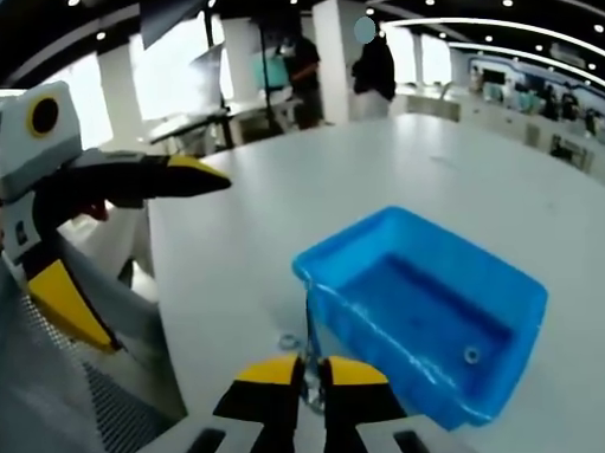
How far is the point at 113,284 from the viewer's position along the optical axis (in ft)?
0.602

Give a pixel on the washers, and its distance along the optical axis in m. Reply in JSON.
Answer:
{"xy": [289, 342], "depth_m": 0.181}

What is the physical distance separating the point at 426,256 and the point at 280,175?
1.101 feet

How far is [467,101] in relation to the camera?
6.211 ft

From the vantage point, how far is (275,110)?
201.6cm

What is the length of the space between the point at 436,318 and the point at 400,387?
7.3cm

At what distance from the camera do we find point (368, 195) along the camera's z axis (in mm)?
372

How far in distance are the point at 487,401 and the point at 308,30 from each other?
4.877m

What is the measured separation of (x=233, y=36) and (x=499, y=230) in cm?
440.2

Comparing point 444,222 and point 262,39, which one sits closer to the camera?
point 444,222

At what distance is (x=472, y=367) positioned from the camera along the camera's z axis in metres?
0.131

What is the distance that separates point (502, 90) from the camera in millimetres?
2812

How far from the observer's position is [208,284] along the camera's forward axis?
0.807 ft

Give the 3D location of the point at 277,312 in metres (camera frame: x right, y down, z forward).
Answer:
(-0.022, 0.075, 0.209)

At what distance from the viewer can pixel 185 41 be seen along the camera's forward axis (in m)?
2.752

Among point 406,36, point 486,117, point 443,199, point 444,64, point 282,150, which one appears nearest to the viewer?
point 443,199

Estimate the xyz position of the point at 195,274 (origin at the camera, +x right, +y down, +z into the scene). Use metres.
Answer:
(-0.119, 0.053, 0.260)
